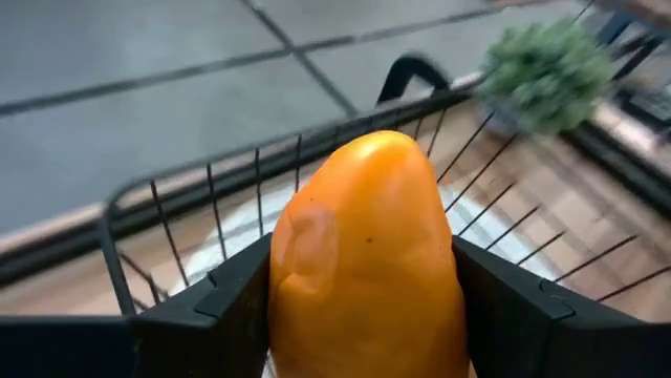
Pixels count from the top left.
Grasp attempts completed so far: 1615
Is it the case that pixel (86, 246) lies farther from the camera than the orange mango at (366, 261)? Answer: yes
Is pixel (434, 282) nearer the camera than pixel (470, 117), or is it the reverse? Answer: pixel (434, 282)
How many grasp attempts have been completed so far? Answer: A total of 1615 grasp attempts have been completed so far.
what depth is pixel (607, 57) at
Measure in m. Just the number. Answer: 0.371
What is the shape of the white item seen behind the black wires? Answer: Round and flat
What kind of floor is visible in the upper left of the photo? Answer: Grey tiled floor
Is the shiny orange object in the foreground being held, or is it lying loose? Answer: Held by the gripper
